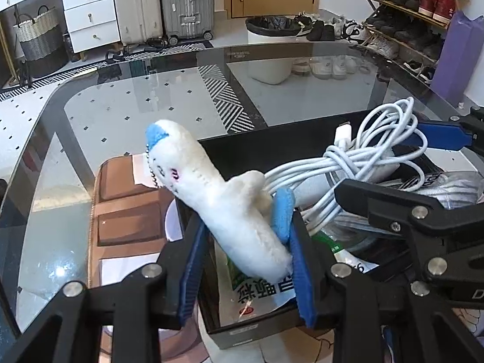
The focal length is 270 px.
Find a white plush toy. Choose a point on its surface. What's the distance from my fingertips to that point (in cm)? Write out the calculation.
Where the fingertips would meet: at (247, 220), depth ≈ 13.1 cm
White plush toy: at (222, 204), depth ≈ 10.1 cm
Forward = object depth - fingertip depth = 10.1 - 13.1 = -3.0 cm
Right of the fingertips ≈ -0.9 cm
Down from the fingertips ≈ -1.4 cm
Straight-line distance = sqrt(forward^2 + right^2 + down^2) = sqrt((-3.0)^2 + (-0.9)^2 + (-1.4)^2) = 3.4 cm
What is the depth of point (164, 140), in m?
0.110
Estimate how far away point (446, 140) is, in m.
0.140
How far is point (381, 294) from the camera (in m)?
0.066
